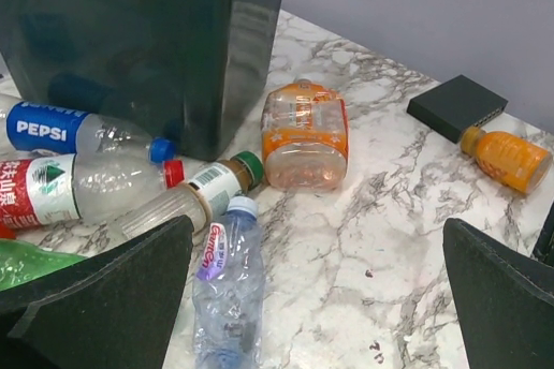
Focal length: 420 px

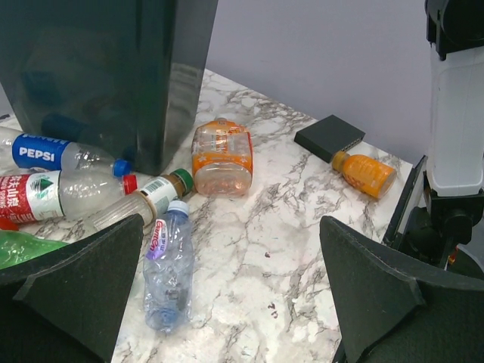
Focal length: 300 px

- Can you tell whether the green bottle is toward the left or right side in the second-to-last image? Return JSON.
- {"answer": "left"}
